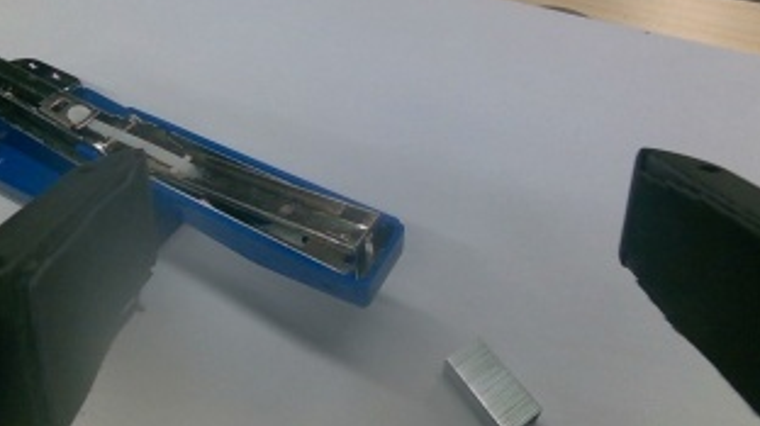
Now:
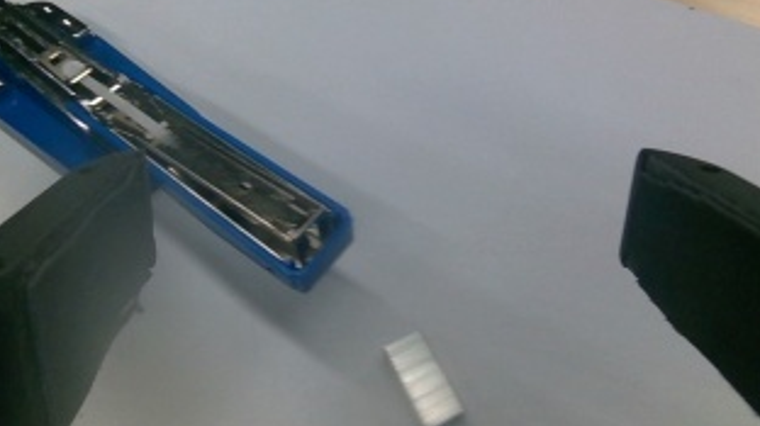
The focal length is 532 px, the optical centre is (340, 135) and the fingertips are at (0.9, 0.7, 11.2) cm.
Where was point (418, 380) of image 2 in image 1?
[488, 388]
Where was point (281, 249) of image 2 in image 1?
[340, 262]
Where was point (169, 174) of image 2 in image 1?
[202, 203]
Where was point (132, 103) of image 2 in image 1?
[149, 140]
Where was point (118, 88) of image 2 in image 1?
[130, 128]
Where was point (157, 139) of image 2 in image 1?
[182, 173]
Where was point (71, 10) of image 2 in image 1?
[58, 66]
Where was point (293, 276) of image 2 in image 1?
[354, 288]
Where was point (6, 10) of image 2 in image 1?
out of view
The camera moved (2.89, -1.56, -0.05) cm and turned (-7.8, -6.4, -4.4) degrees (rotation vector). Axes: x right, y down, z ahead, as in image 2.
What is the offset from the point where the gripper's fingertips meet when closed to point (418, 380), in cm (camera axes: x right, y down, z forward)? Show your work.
In image 1: (488, 388)
Lens distortion: small
With the camera's turn undone = (488, 388) rotated by (7.8, 6.4, 4.4) degrees = (527, 324)
Disparity in x = 527 - 418 = 109 px
Pixels from centre = 527 - 340 = 187 px
Depth = (focal length * move right - pixels from centre * move ahead) / disparity = (532 * 2.89 - 187 * (-0.05)) / 109 = (1537.48 - (-9.35)) / 109 = 1546.83 / 109 = 14.2 cm
Right of the camera = (x - centre x) * depth / focal length = (418 - 340) * 14.2 / 532 = 2.1 cm
Down from the camera = (y - centre y) * depth / focal length = (380 - 135) * 14.2 / 532 = 6.5 cm
From the fingertips = (right, down, depth) - fingertips = (2.1, 6.5, 14.2) - (0.9, 0.7, 11.2) = (1.2, 5.8, 3.0) cm
Would the fingertips close on that exact spot? no
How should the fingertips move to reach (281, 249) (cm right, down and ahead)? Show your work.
In image 1: (340, 262)
Lens distortion: small
With the camera's turn undone = (340, 262) rotated by (7.8, 6.4, 4.4) degrees = (392, 190)
Disparity in x = 392 - 281 = 111 px
Pixels from centre = 392 - 340 = 52 px
Depth = (focal length * move right - pixels from centre * move ahead) / disparity = (532 * 2.89 - 52 * (-0.05)) / 111 = (1537.48 - (-2.6)) / 111 = 1540.08 / 111 = 13.9 cm
Right of the camera = (x - centre x) * depth / focal length = (281 - 340) * 13.9 / 532 = -1.5 cm
Down from the camera = (y - centre y) * depth / focal length = (249 - 135) * 13.9 / 532 = 3.0 cm
From the fingertips = (right, down, depth) - fingertips = (-1.5, 3.0, 13.9) - (0.9, 0.7, 11.2) = (-2.4, 2.3, 2.7) cm
Would the fingertips close on that exact spot? no
